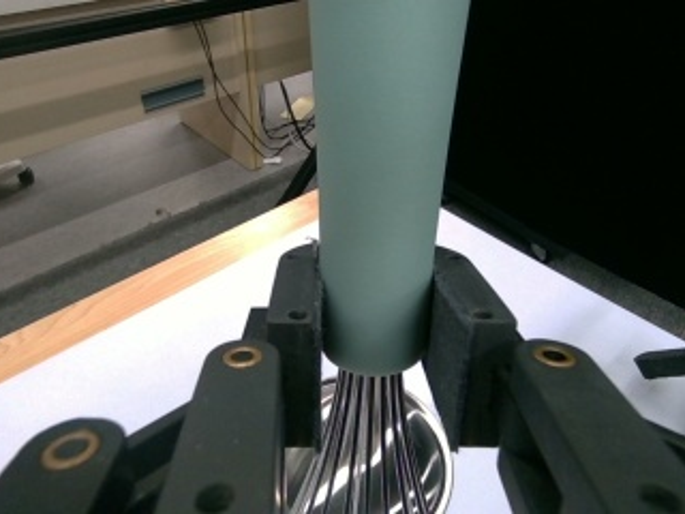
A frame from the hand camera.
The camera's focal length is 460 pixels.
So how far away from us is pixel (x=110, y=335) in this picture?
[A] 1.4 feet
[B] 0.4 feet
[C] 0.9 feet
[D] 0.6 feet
[A] 1.4 feet
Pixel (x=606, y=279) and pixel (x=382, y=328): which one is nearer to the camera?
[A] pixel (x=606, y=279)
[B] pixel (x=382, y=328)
[B] pixel (x=382, y=328)
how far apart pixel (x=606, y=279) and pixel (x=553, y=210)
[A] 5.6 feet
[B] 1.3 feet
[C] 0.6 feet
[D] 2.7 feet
[B] 1.3 feet
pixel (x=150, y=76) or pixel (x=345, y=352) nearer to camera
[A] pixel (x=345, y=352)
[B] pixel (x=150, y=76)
[A] pixel (x=345, y=352)
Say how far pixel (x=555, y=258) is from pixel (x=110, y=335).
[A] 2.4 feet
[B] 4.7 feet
[B] 4.7 feet
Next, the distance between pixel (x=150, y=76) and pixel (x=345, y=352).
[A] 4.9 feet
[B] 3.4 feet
[A] 4.9 feet
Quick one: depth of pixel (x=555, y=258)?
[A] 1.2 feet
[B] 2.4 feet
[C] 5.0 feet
[C] 5.0 feet
